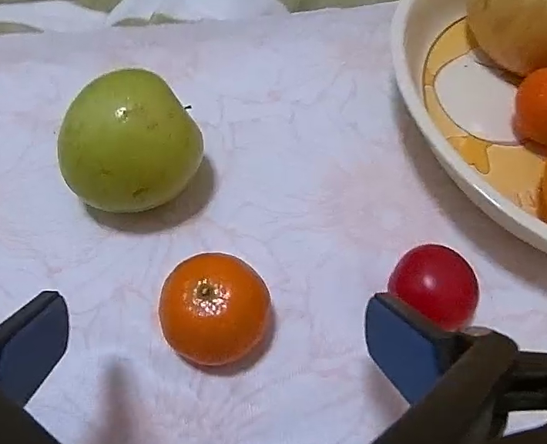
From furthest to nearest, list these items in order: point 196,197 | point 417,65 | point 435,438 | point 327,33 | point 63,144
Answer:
point 327,33
point 417,65
point 196,197
point 63,144
point 435,438

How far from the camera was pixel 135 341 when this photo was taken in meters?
0.200

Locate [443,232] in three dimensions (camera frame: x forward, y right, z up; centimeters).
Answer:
(22.7, 6.9, -0.5)

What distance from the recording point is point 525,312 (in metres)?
0.208

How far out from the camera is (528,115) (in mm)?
230

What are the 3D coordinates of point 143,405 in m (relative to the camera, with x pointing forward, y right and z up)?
(0.188, -0.043, -0.064)

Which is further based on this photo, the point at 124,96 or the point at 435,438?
the point at 124,96

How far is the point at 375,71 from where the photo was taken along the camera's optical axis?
27.2 cm

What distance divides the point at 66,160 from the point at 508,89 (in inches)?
8.15

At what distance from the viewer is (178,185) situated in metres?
0.213

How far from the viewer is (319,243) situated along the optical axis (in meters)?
0.223

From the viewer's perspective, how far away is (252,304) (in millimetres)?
182

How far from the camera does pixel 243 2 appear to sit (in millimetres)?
525

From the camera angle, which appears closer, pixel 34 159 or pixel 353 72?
pixel 34 159

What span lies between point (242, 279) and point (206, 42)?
15.3 cm

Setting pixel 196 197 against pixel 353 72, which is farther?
pixel 353 72

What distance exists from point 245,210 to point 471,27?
0.482ft

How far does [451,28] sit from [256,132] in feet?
0.400

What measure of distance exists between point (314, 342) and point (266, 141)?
0.092m

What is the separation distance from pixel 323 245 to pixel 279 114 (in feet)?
0.225

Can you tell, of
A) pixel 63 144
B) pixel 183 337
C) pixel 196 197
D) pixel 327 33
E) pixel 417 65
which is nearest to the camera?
pixel 183 337

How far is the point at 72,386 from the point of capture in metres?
0.190

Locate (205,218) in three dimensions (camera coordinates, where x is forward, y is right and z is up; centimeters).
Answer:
(22.8, -2.7, 0.2)
